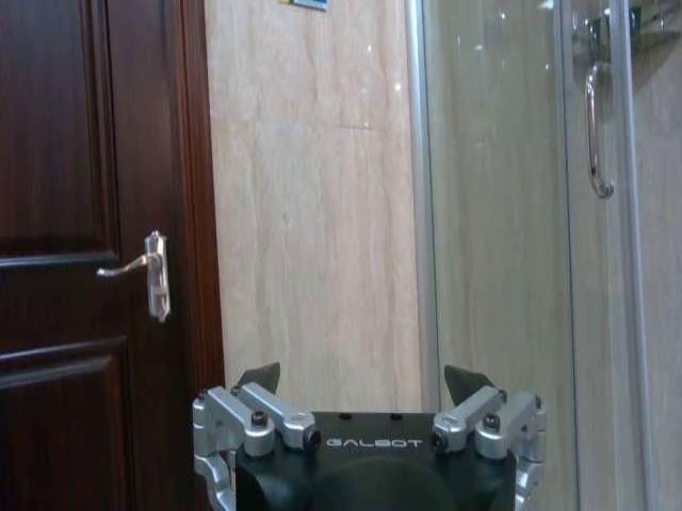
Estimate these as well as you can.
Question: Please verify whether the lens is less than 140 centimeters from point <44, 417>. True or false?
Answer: True.

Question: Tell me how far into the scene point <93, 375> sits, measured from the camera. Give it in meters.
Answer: 0.695 meters.

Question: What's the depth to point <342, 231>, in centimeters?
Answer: 81.1 centimeters.

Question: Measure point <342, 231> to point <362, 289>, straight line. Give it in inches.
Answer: 4.5 inches.

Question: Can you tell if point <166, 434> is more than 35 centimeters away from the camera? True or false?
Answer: True.

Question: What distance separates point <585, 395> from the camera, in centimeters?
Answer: 55.8 centimeters.

